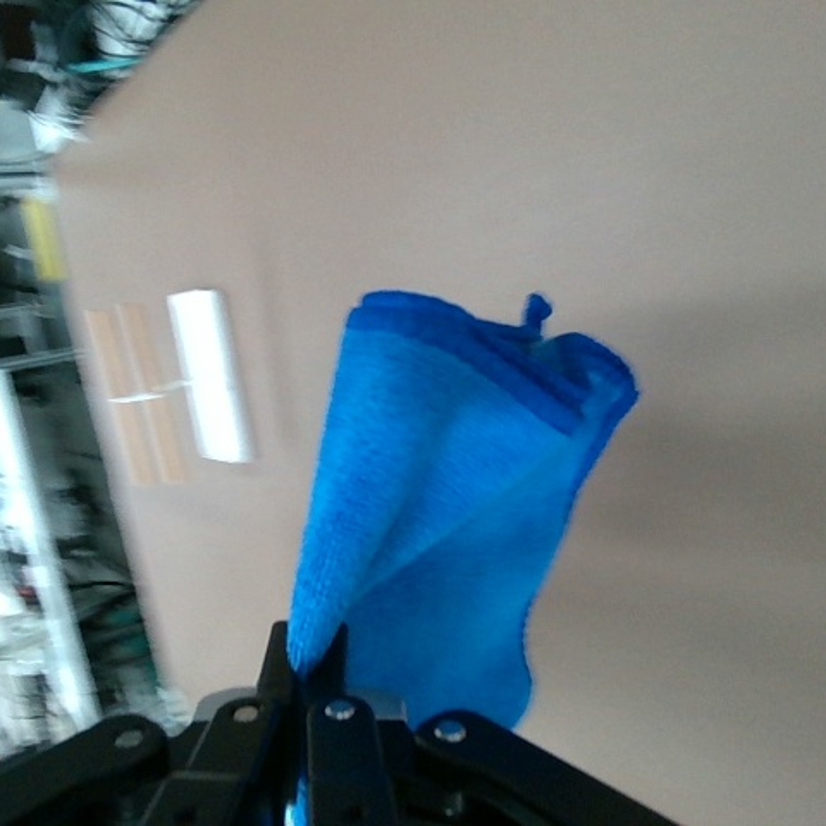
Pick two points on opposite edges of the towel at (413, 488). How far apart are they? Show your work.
Physical size ≈ 6.8 cm
Opposite edges: (320, 456), (560, 540)
Apparent size = √((560 - 320)² + (540 - 456)²) = 254 px
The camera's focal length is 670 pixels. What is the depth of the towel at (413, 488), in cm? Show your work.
Distance = focal length × physical size / apparent size = 670 × 6.8 / 254 = 17.9 cm
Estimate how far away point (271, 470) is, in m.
0.88
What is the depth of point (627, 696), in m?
0.52
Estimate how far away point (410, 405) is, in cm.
16.6
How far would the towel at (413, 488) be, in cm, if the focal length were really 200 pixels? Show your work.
Distance = focal length × physical size / apparent size = 200 × 6.8 / 254 = 5.4 cm
